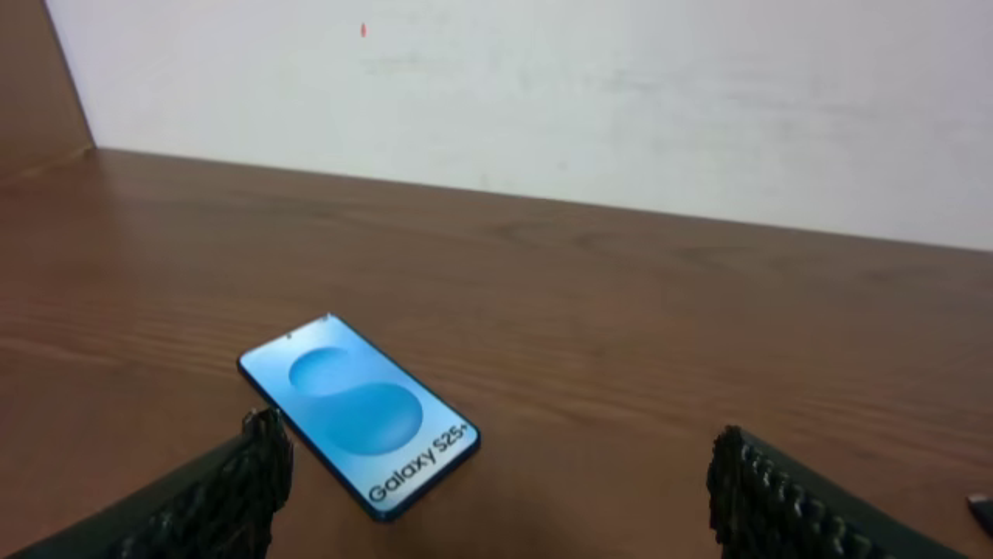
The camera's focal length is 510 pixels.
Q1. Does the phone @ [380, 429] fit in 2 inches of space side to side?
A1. no

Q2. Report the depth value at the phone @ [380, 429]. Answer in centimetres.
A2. about 28.9 centimetres

